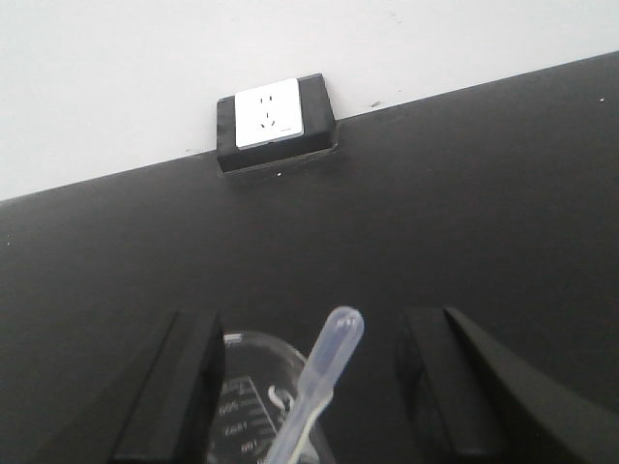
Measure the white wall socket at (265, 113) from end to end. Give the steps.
True size ≈ 8.4 cm
Endpoints: (235, 121), (299, 106)
Apparent size = √((299 - 235)² + (121 - 106)²) = 66 px
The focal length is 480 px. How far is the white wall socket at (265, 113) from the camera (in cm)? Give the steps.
Distance = focal length × true size / apparent size = 480 × 8.4 / 66 = 61.1 cm
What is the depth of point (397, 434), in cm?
23.9
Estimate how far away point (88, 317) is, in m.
0.41
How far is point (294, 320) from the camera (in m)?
0.34
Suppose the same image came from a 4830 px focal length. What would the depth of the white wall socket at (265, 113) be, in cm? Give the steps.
Distance = focal length × true size / apparent size = 4830 × 8.4 / 66 = 614.7 cm
